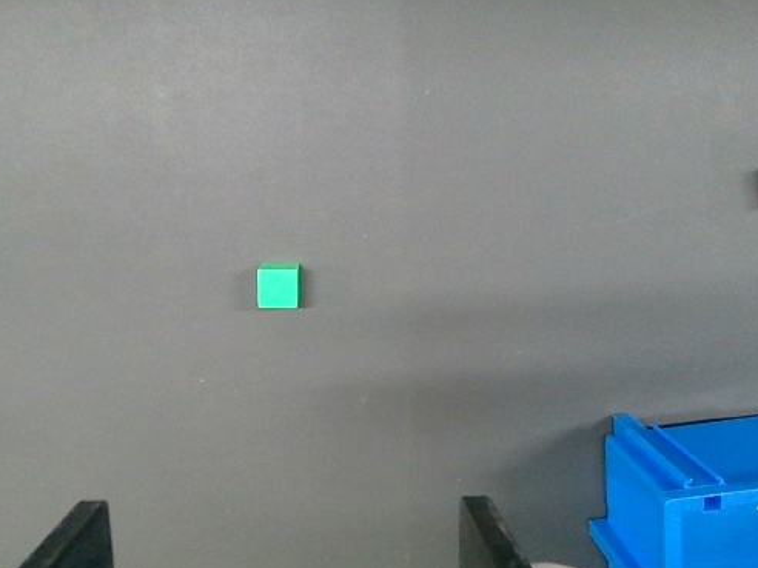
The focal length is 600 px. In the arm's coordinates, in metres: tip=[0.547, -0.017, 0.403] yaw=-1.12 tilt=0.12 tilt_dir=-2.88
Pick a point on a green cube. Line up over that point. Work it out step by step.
Green cube: pixel (278, 276)
Spot straight below the gripper: (323, 289)
Gap right in the picture ≈ -0.039 m
Gap up in the picture ≈ 0.019 m
Picture right, in the arm's axes = (cos(yaw), sin(yaw)) = (cos(-1.12), sin(-1.12)) = (0.436, -0.900)
Picture up, in the arm's axes = (-sin(yaw), cos(yaw)) = (0.900, 0.436)
Move = gap right × picture right + gap up × picture up = -0.039 × (0.436, -0.900) + 0.019 × (0.900, 0.436) = (0.000, 0.043) m
Goal = tip + move = (0.547, -0.017) + (0.000, 0.043) = (0.547, 0.026) m
Distance to move = √(0.000² + 0.043²) = 0.043 m
Lined up already (within 0.02 m)? 0.043 ≥ 0.02, so no
